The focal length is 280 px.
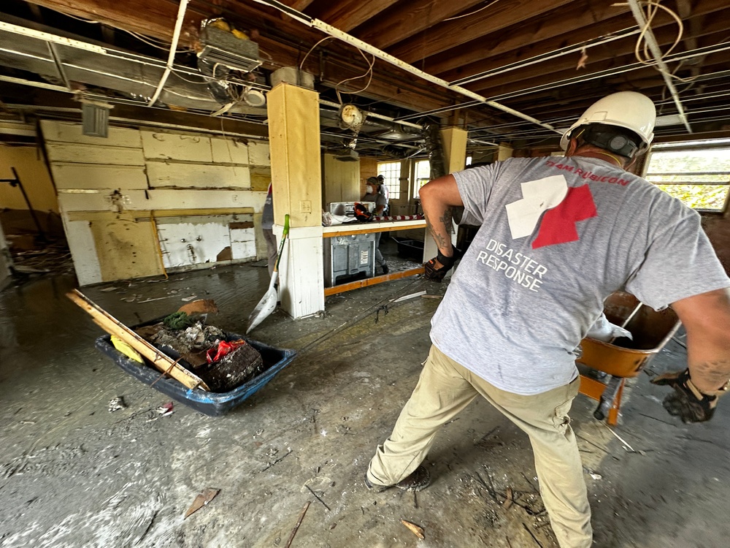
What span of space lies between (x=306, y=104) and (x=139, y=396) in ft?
9.19

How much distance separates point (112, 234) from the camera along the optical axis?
13.4ft

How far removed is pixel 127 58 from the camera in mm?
2242

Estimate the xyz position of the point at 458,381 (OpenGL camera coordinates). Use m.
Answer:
(0.38, -0.44, -1.13)

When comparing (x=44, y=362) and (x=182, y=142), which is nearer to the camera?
(x=44, y=362)

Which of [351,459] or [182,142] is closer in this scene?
[351,459]

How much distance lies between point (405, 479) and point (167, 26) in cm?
336

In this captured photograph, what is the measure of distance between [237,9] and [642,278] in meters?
2.93

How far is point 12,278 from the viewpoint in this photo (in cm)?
422

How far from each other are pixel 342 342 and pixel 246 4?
2806 mm

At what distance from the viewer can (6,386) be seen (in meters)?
2.02

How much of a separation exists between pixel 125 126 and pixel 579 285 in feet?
18.7

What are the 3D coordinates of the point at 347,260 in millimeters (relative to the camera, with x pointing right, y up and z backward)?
(-250, 189, -3906)

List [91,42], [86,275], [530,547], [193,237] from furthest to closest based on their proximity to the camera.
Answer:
[193,237], [86,275], [91,42], [530,547]

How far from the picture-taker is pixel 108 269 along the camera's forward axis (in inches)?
163

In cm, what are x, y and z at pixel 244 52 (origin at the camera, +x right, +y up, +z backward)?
(-87, 160, -202)

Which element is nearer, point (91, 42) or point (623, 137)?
point (623, 137)

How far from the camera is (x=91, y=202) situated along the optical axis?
12.8ft

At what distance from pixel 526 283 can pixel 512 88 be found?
3490mm

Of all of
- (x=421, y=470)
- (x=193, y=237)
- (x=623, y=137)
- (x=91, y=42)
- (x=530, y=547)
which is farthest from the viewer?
(x=193, y=237)

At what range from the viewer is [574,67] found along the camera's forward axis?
2.65 m

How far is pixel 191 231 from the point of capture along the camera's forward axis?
4.75 meters

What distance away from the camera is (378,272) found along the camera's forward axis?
4746mm
